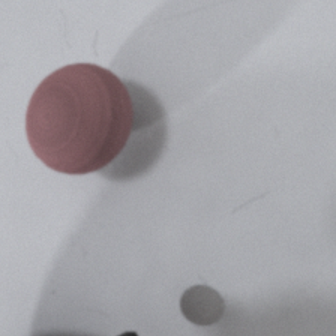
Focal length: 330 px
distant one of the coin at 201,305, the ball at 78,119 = the coin
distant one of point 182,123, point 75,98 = point 182,123
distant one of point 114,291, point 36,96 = point 114,291
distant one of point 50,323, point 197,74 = point 50,323
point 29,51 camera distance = 6.2 inches
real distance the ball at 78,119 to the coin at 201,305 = 3.8 inches
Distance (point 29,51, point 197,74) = 3.6 inches
